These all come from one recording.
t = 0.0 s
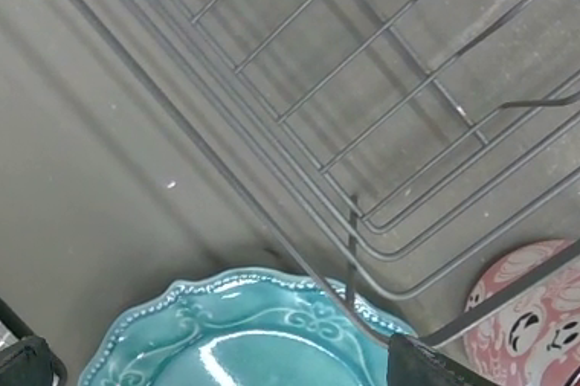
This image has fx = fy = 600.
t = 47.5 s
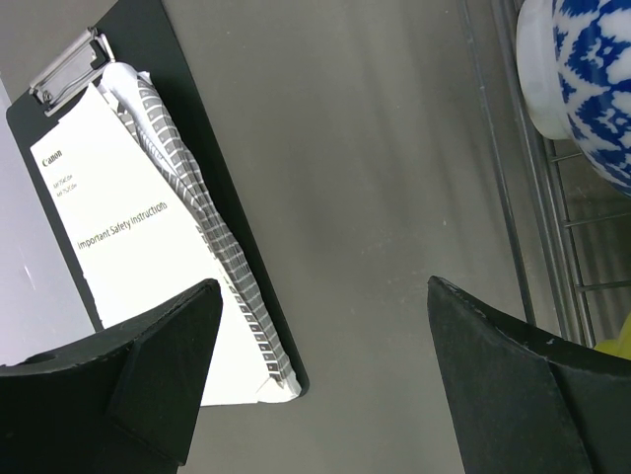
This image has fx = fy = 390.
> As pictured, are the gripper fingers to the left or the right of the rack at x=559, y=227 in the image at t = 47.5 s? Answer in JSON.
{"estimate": "left"}
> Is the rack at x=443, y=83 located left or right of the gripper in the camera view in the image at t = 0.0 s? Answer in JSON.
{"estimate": "right"}
